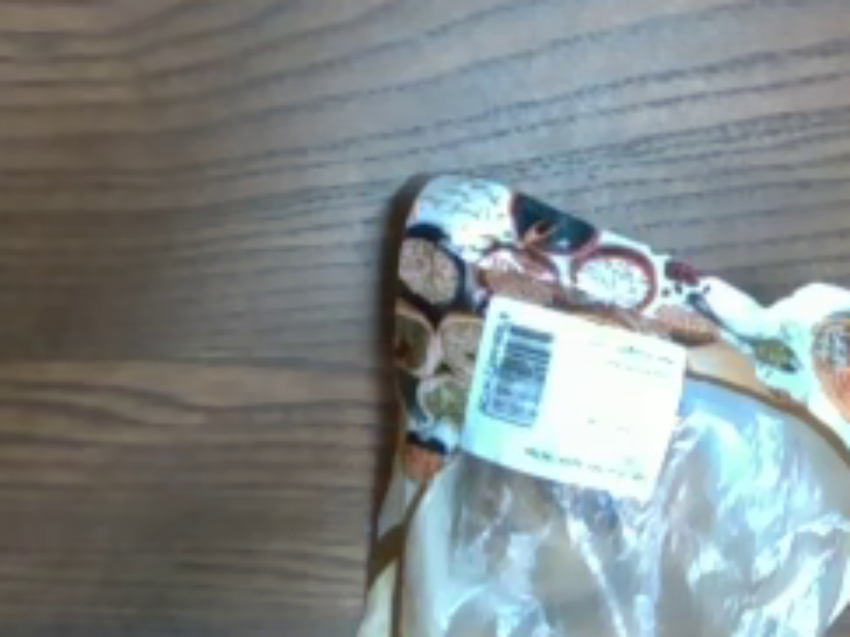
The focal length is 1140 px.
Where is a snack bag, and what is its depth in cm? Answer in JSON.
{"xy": [680, 446], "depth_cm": 27.2}
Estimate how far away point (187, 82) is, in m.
0.305
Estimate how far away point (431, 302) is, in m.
0.281
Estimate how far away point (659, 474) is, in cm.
27.1
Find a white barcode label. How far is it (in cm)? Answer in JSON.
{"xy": [578, 379], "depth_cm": 27.1}
